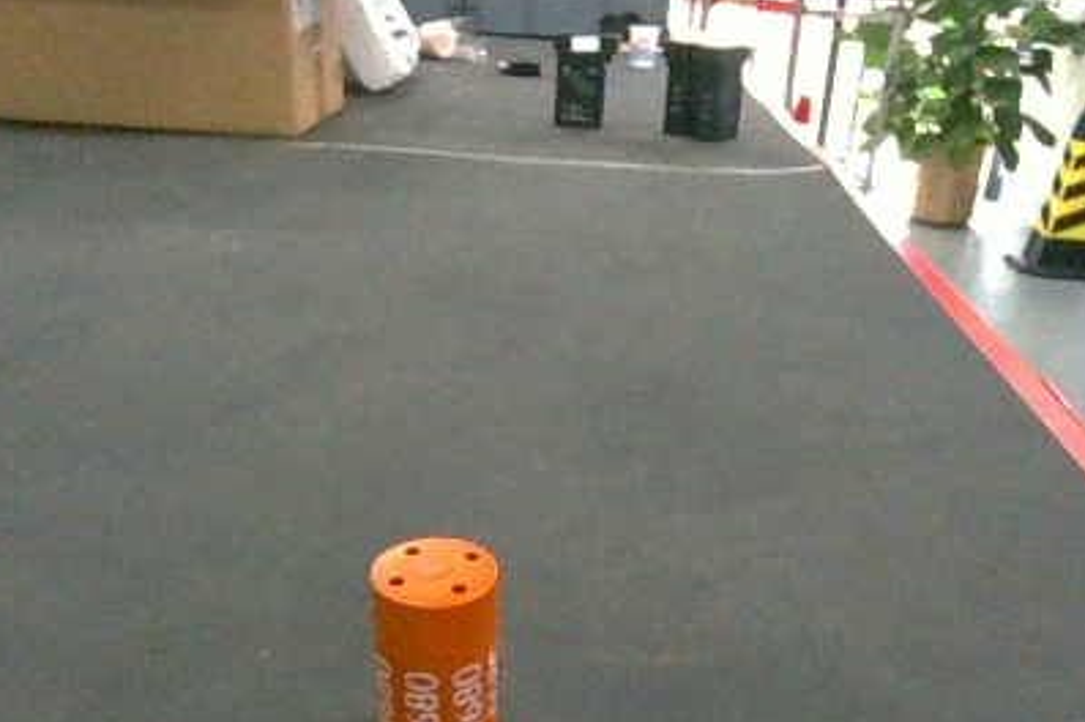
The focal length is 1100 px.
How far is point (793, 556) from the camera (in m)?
0.529
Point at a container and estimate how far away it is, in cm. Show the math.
Pixel: (438, 586)
Edges: (375, 659), (496, 659)
Apparent span = 496 - 375 = 121 px
Real span ≈ 4.1 cm
Distance from the camera = focal length · real span / apparent span = 1100 · 4.1 / 121 = 37.3 cm
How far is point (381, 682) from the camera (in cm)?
38.0
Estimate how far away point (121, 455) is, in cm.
59.5
